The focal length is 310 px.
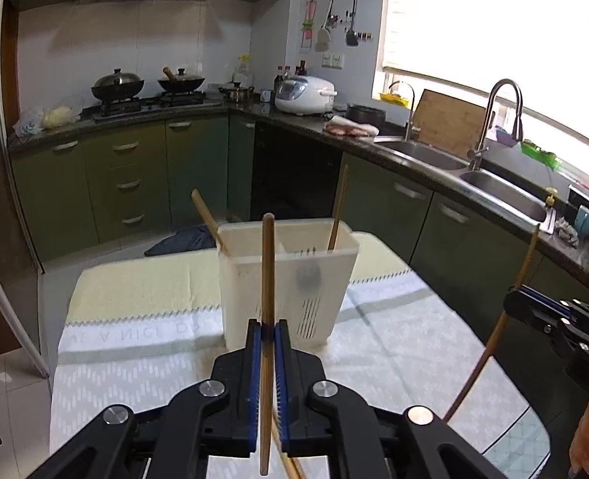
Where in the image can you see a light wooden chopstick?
(267, 277)

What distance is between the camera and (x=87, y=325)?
1.145ft

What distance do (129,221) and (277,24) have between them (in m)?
1.681

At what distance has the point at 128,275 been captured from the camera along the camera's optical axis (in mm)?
457

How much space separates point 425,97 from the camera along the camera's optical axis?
1.323 m

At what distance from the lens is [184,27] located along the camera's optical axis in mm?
1672

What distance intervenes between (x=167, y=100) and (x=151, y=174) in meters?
0.504

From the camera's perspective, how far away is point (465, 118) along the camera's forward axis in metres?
1.185

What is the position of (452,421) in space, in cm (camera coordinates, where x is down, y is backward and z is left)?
(22.2, -29.6, -20.6)

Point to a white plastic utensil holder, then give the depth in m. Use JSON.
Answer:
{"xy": [286, 292], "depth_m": 0.307}

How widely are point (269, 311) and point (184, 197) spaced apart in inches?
71.57

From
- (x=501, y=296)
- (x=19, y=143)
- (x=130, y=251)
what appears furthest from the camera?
(x=130, y=251)

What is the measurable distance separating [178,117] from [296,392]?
172.2 centimetres

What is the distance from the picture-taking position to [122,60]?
151.7 centimetres

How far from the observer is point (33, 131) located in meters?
1.109

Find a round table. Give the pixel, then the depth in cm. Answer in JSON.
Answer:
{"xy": [393, 356], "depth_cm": 38.4}

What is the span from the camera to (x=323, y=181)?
127.0 cm

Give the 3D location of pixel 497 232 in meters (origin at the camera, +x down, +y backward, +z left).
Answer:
(-0.029, -0.742, -0.589)

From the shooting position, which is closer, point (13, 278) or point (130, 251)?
point (13, 278)

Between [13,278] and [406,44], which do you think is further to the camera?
[406,44]
